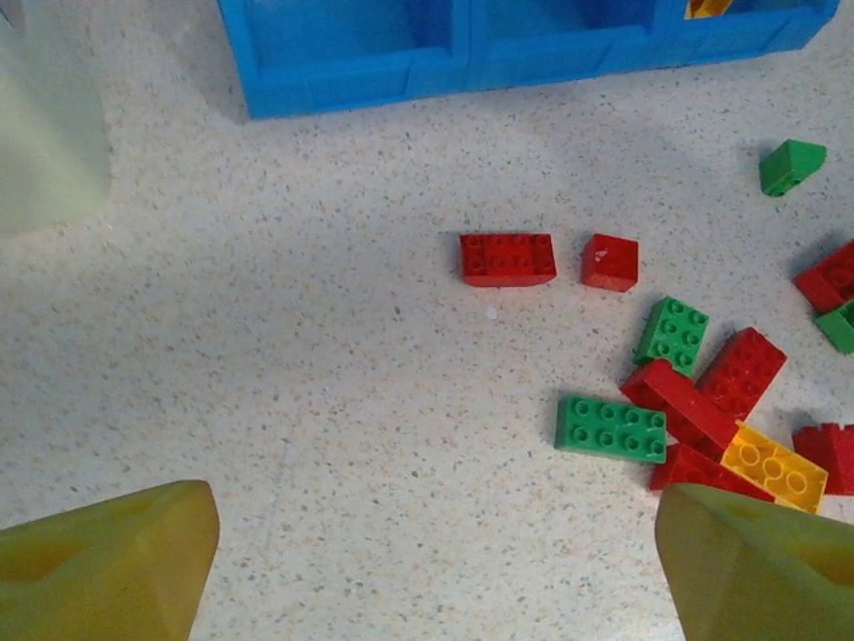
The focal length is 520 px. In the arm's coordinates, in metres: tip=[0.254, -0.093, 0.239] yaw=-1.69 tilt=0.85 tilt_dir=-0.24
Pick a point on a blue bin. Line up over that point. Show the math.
Blue bin: pixel (295, 66)
Going straight down, the gripper lands at: (382, 516)
Offset right in the picture: about -0.070 m
Offset up in the picture: about 0.270 m
Picture right, in the arm's axes = (cos(yaw), sin(yaw)) = (cos(-1.69), sin(-1.69)) = (-0.119, -0.993)
Picture up, in the arm's axes = (-sin(yaw), cos(yaw)) = (0.993, -0.119)
Move = offset right * picture right + offset up * picture up = -0.070 * (-0.119, -0.993) + 0.270 * (0.993, -0.119) = (0.276, 0.037) m
Goal = tip + move = (0.254, -0.093) + (0.276, 0.037) = (0.530, -0.056) m
Distance to move = sqrt(0.276^2 + 0.037^2) = 0.278 m
Lined up before moving (within 0.02 m)? 0.278 >= 0.02, so no
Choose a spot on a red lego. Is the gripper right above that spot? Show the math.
Red lego: pixel (497, 259)
Going straight down, the gripper lands at: (382, 516)
Offset right in the picture: about 0.068 m
Offset up in the picture: about 0.158 m
Picture right, in the arm's axes = (cos(yaw), sin(yaw)) = (cos(-1.69), sin(-1.69)) = (-0.119, -0.993)
Picture up, in the arm's axes = (-sin(yaw), cos(yaw)) = (0.993, -0.119)
Move = offset right * picture right + offset up * picture up = 0.068 * (-0.119, -0.993) + 0.158 * (0.993, -0.119) = (0.149, -0.086) m
Goal = tip + move = (0.254, -0.093) + (0.149, -0.086) = (0.403, -0.179) m
Distance to move = sqrt(0.149^2 + (-0.086)^2) = 0.172 m
Lined up (within 0.02 m)? 0.172 >= 0.02, so no
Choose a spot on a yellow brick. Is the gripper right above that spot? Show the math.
Yellow brick: pixel (795, 481)
Going straight down, the gripper lands at: (382, 516)
Offset right in the picture: about 0.252 m
Offset up in the picture: about 0.021 m
Picture right, in the arm's axes = (cos(yaw), sin(yaw)) = (cos(-1.69), sin(-1.69)) = (-0.119, -0.993)
Picture up, in the arm's axes = (-sin(yaw), cos(yaw)) = (0.993, -0.119)
Move = offset right * picture right + offset up * picture up = 0.252 * (-0.119, -0.993) + 0.021 * (0.993, -0.119) = (-0.009, -0.253) m
Goal = tip + move = (0.254, -0.093) + (-0.009, -0.253) = (0.245, -0.346) m
Distance to move = sqrt((-0.009)^2 + (-0.253)^2) = 0.253 m
Lined up (within 0.02 m)? 0.253 >= 0.02, so no
